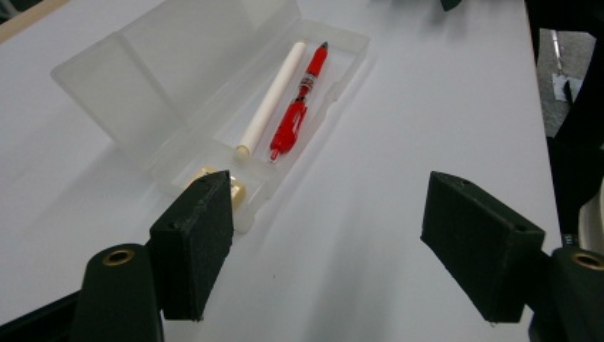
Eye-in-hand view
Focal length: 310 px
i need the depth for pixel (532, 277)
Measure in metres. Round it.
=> Roughly 0.07 metres.
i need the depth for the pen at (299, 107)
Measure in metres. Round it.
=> Roughly 0.24 metres.
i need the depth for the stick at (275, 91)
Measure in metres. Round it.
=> Roughly 0.26 metres.
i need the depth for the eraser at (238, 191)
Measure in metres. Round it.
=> Roughly 0.20 metres.
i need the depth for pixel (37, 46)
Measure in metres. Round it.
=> Roughly 0.31 metres.
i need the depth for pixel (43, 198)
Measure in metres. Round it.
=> Roughly 0.21 metres.
